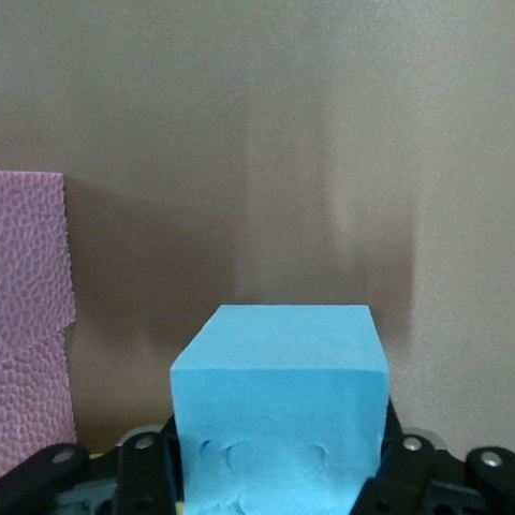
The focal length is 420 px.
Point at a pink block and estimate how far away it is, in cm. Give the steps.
Position in the image: (19, 265)
Edge pixels: (21, 173), (21, 349)
Size in the image = 349 − 173 = 176 px
Real size ≈ 5.9 cm
Depth = focal length × real size ÷ size in the image = 420 × 5.9 ÷ 176 = 14.1 cm
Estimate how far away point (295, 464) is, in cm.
11.6
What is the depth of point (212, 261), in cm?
16.3
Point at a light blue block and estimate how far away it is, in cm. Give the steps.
Position in the image: (280, 386)
Edge pixels: (174, 410), (385, 410)
Size in the image = 385 − 174 = 211 px
Real size ≈ 5.8 cm
Depth = focal length × real size ÷ size in the image = 420 × 5.8 ÷ 211 = 11.5 cm
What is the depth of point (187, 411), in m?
0.11
